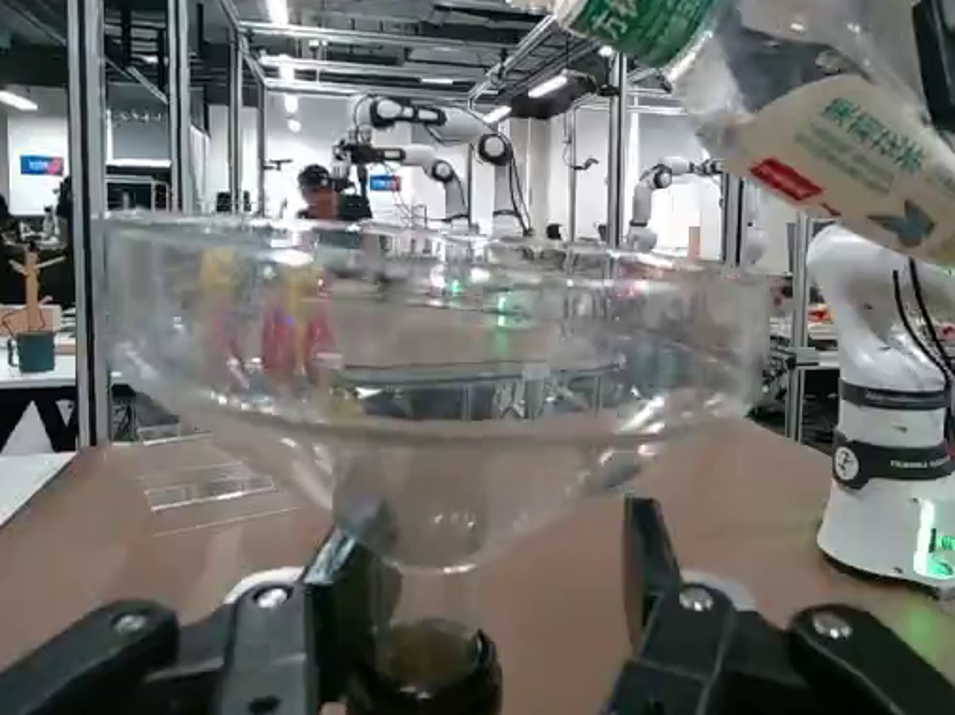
In which lateral direction, left or right, does the drink at (827, 91) sit relative to the gripper?
Right.
How much higher or lower than the tool line is the drink at (827, 91), as seen by the wrist camera? No need to be exact. Spell it out.
Four inches up.
distance from camera to the drink at (827, 91)? No need to be exact. Spell it out.
Seven inches.
